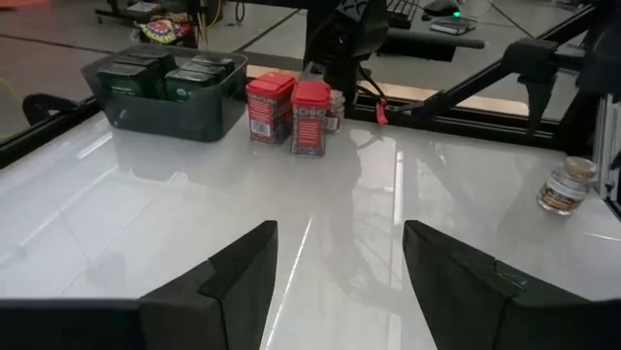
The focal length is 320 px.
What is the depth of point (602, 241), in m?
0.335
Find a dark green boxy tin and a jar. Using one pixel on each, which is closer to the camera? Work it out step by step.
Dark green boxy tin: at (184, 81), depth: about 39.7 cm
Jar: at (564, 191), depth: about 34.2 cm
Comparison: 34.2 < 39.7
Closer: jar
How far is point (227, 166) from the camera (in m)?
0.400
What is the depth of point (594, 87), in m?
0.257
